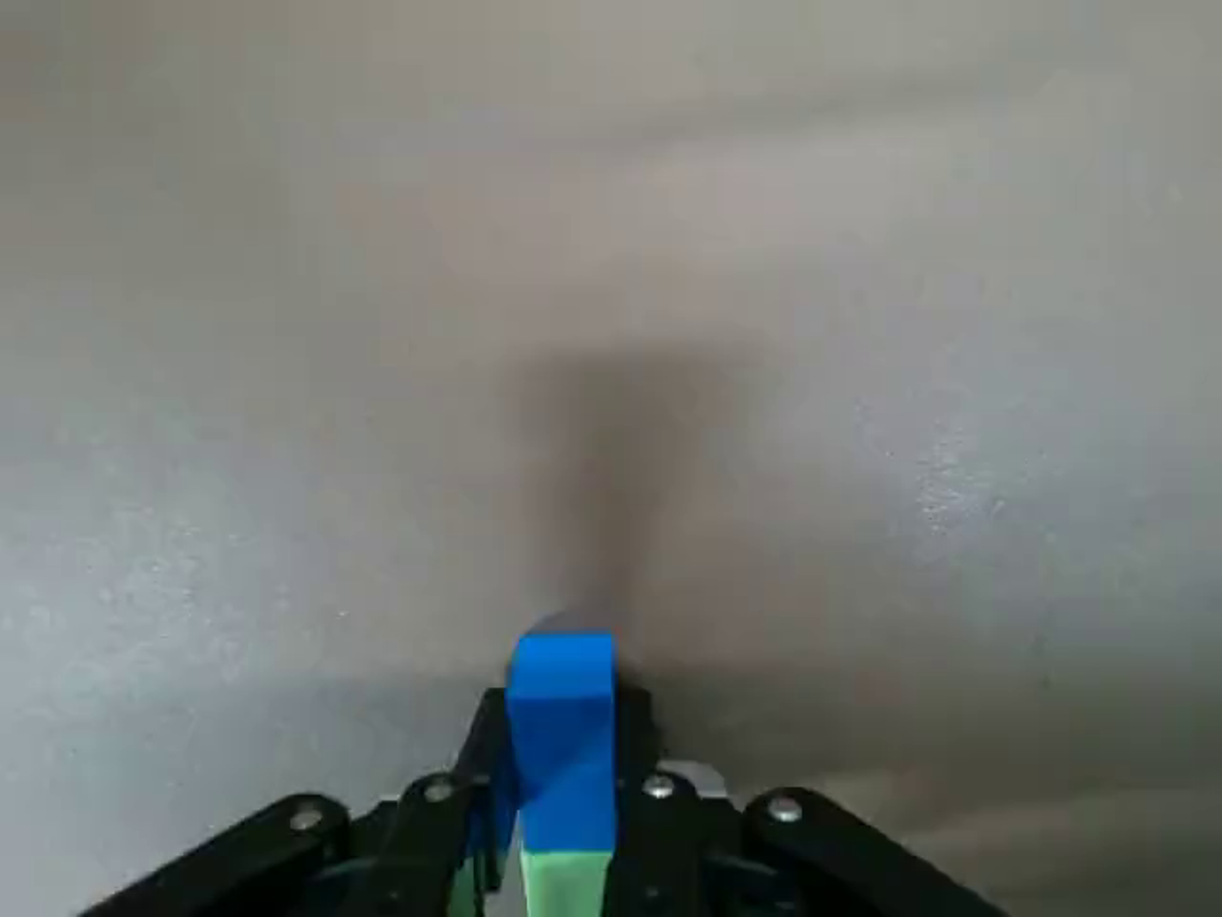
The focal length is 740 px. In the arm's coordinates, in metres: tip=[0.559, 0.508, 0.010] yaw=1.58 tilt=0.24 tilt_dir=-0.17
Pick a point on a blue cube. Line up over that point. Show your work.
Blue cube: at (564, 692)
Spot straight below the gripper: (573, 720)
Gap right in the image ~ 0.001 m
Gap up in the image ~ 0.022 m
Image right, in the arm's axes = (cos(yaw), sin(yaw)) = (cos(1.58), sin(1.58)) = (-0.009, 1.000)
Image up, in the arm's axes = (-sin(yaw), cos(yaw)) = (-1.000, -0.009)
Move = gap right * image right + gap up * image up = 0.001 * (-0.009, 1.000) + 0.022 * (-1.000, -0.009) = (-0.022, 0.001) m
Goal = tip + move = (0.559, 0.508) + (-0.022, 0.001) = (0.537, 0.509) m
Length of the move = sqrt((-0.022)**2 + 0.001**2) = 0.022 m
Lined up to begin with (within 0.02 m)? 0.022 >= 0.02, so no
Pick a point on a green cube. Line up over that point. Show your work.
Green cube: at (560, 887)
Spot straight below the gripper: (573, 720)
Gap right in the image ~ 0.000 m
Gap up in the image ~ -0.018 m
Image right, in the arm's axes = (cos(yaw), sin(yaw)) = (cos(1.58), sin(1.58)) = (-0.009, 1.000)
Image up, in the arm's axes = (-sin(yaw), cos(yaw)) = (-1.000, -0.009)
Move = gap right * image right + gap up * image up = 0.000 * (-0.009, 1.000) + (-0.018) * (-1.000, -0.009) = (0.018, 0.000) m
Goal = tip + move = (0.559, 0.508) + (0.018, 0.000) = (0.577, 0.508) m
Length of the move = sqrt(0.018**2 + 0.000**2) = 0.018 m
Lined up to begin with (within 0.02 m)? 0.018 < 0.02, so yes
